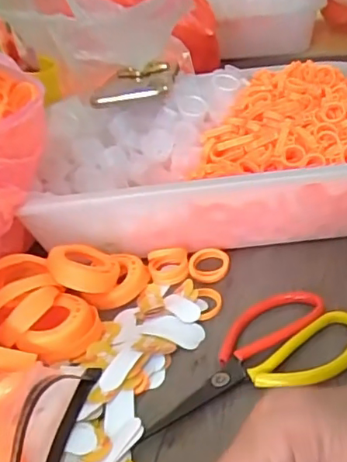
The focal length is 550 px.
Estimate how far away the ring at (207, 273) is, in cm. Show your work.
Endpoints: (188, 265), (229, 265)
Physical size ~ 3.7 cm
Apparent size = 229 - 188 = 41 px
Depth = focal length * physical size / apparent size = 550 * 3.7 / 41 = 49.6 cm
